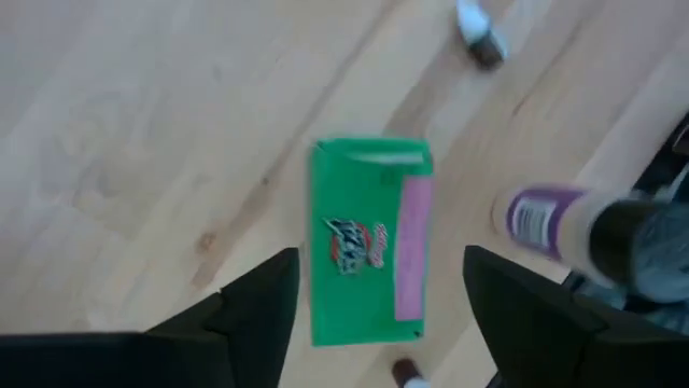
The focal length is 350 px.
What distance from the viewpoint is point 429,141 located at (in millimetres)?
245

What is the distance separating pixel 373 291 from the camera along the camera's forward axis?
0.125 metres

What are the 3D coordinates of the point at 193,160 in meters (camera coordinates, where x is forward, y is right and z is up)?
(0.227, -0.101, 0.024)

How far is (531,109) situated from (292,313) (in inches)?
9.34

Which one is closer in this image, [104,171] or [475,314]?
[475,314]

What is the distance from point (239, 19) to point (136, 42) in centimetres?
6.5

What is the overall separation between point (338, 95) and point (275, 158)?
60mm

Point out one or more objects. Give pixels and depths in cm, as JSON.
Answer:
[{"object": "green box", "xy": [370, 237], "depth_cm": 12.3}]

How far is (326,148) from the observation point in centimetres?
12.0

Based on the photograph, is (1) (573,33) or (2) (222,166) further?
(1) (573,33)

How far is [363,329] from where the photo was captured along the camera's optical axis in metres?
0.126

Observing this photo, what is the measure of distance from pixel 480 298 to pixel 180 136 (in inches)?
8.06

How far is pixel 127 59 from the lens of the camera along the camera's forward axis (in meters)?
0.215

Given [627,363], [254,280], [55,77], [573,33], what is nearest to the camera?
[627,363]

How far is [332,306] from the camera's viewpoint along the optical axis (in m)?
0.124

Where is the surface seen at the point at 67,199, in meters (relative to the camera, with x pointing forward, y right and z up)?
(0.219, -0.178, -0.002)

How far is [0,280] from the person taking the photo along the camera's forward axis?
0.219 meters

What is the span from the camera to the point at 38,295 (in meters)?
0.222
